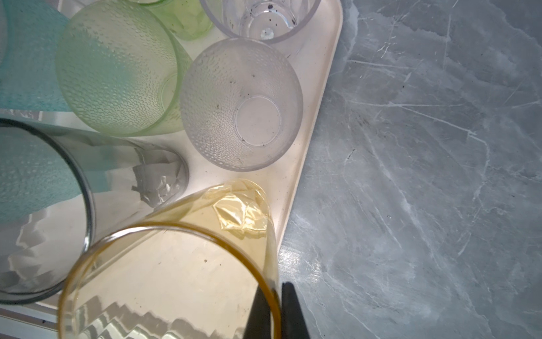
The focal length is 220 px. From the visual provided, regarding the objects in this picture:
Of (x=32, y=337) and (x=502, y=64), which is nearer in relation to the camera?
(x=502, y=64)

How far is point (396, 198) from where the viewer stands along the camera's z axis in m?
0.240

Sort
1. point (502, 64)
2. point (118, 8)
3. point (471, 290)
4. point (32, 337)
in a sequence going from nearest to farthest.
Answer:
point (118, 8) → point (502, 64) → point (471, 290) → point (32, 337)

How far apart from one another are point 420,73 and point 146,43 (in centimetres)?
25.0

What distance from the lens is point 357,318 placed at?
256mm

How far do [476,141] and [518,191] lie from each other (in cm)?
7.1

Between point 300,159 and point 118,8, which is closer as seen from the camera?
point 118,8

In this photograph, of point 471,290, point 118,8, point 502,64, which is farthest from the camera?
point 471,290

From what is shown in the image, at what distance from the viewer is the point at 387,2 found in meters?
0.222

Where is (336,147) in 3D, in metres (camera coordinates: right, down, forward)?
(0.071, -0.023, 0.238)

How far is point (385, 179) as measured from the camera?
23.9 centimetres

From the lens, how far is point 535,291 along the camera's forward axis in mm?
242

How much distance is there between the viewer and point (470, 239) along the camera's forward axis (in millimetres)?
240

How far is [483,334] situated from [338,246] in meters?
0.197

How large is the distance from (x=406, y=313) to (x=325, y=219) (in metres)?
0.141

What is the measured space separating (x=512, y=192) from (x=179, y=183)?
0.354 m

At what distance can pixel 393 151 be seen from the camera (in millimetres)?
236

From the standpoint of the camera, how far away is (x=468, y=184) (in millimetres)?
235

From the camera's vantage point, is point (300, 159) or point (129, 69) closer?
point (129, 69)

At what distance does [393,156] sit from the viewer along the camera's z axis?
0.236 metres

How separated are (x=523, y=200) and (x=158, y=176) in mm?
371

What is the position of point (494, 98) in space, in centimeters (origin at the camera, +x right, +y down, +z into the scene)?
(23.7, -7.1, 22.5)

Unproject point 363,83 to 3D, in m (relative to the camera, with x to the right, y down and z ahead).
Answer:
(0.097, -0.086, 0.230)
